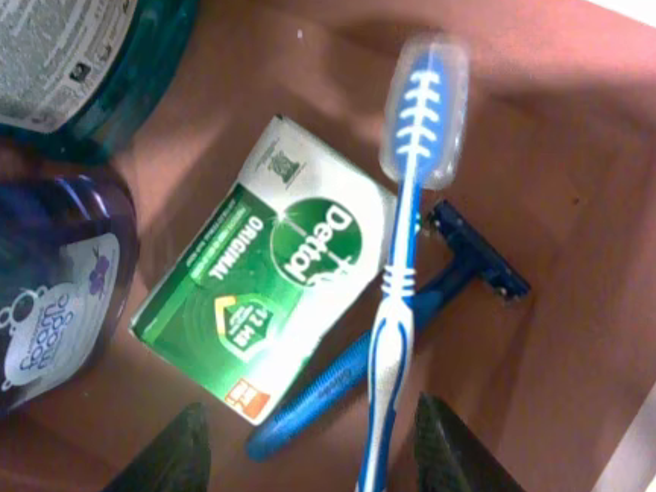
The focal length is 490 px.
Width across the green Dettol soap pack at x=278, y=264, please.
0.051 m wide.
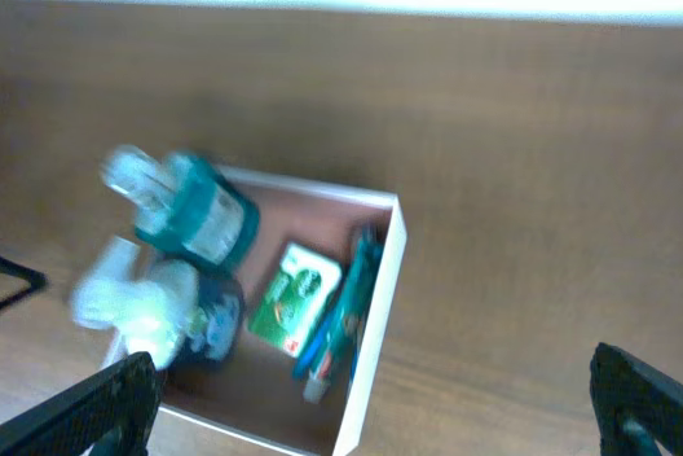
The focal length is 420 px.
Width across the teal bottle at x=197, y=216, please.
0.076 m wide.
